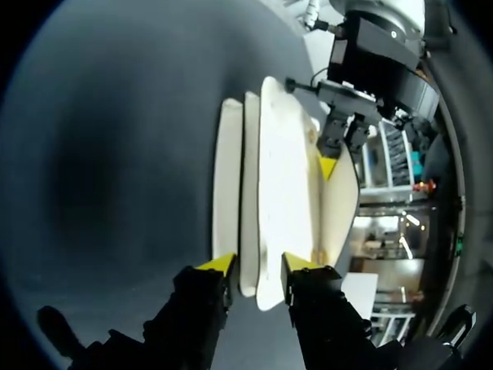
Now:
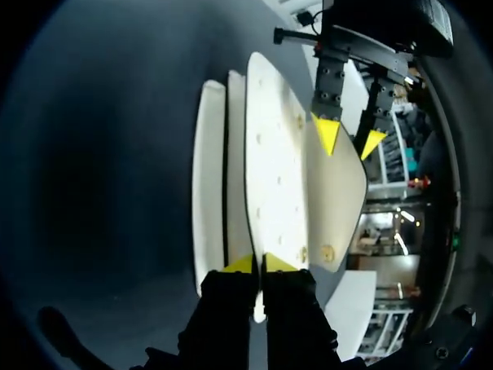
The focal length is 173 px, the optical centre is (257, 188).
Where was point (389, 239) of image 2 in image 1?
[393, 242]
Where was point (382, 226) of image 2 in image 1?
[387, 229]
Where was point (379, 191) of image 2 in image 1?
[384, 195]
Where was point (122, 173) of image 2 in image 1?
[146, 179]
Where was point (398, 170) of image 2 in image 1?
[404, 174]
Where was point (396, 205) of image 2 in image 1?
[401, 209]
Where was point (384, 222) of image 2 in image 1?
[389, 226]
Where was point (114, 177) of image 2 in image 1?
[139, 183]
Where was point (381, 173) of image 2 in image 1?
[387, 176]
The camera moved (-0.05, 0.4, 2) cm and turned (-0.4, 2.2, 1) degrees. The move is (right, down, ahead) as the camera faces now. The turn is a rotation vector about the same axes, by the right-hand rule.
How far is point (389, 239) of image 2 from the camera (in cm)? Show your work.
Match in image 1: (393, 242)
Lens distortion: too large to triangulate
Depth ~ 286.2 cm
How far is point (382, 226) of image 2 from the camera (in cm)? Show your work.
Match in image 1: (387, 229)
Lens distortion: too large to triangulate
Depth ~ 301.8 cm
